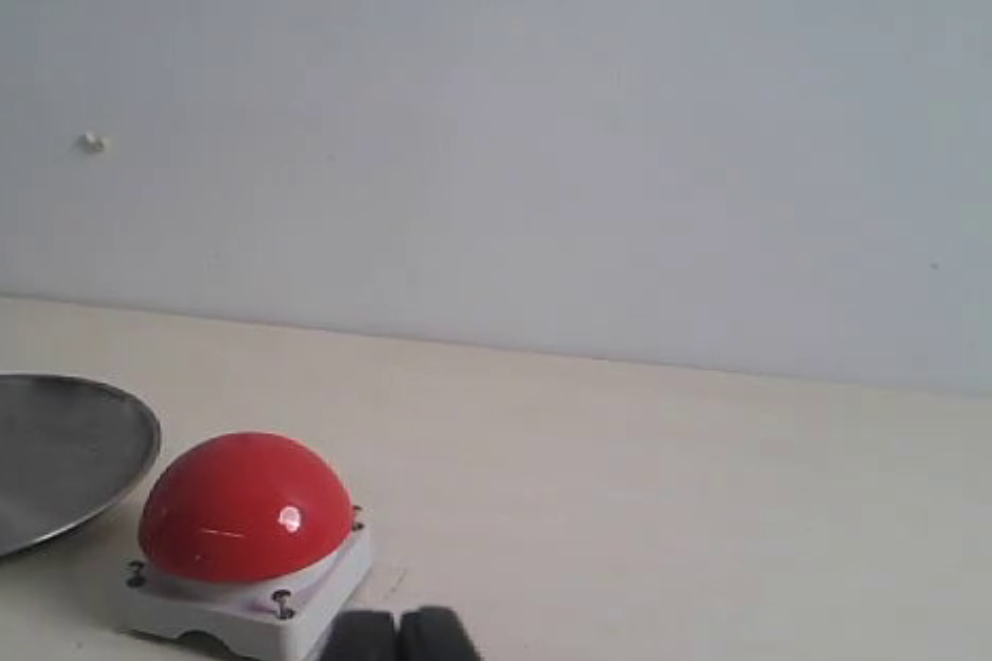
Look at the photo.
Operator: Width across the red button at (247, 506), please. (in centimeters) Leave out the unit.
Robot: 8.4
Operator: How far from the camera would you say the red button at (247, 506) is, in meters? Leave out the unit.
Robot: 0.409
